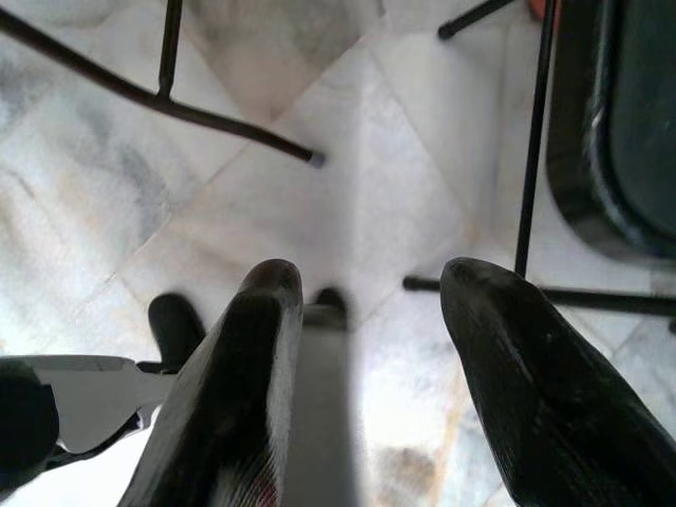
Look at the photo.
distance from camera to the tiled floor @ (96, 190): 66.7 centimeters.
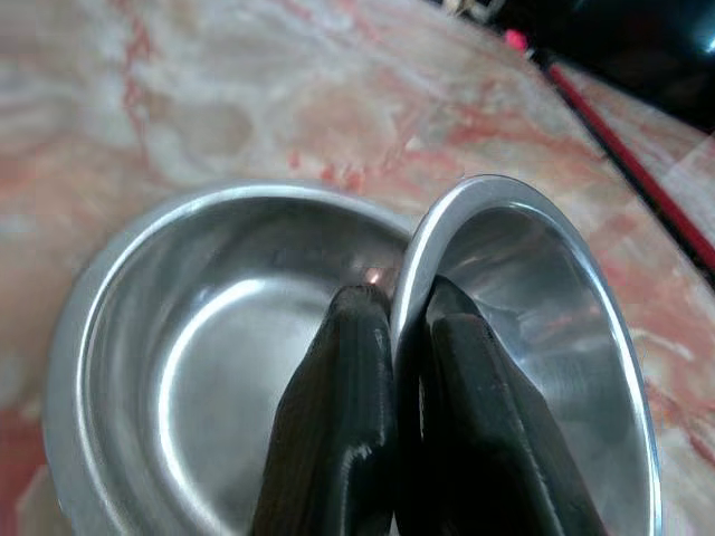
distance from camera to pixel (513, 243): 14.4 centimeters.
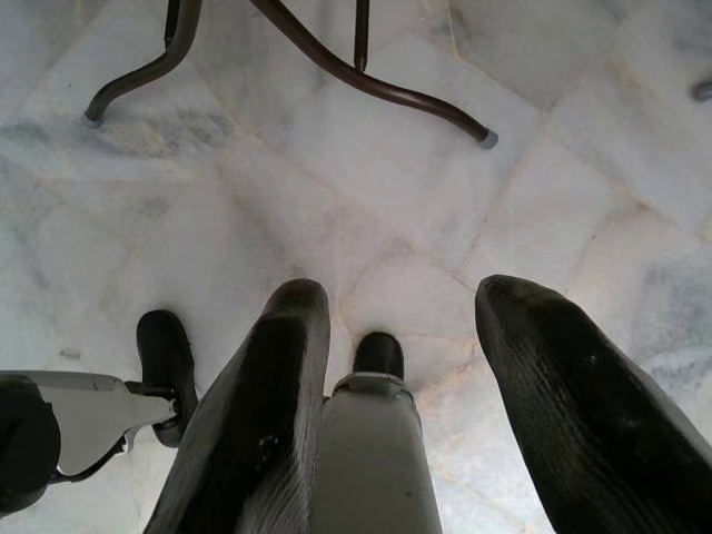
distance from camera to pixel (198, 298): 68.0 centimeters.
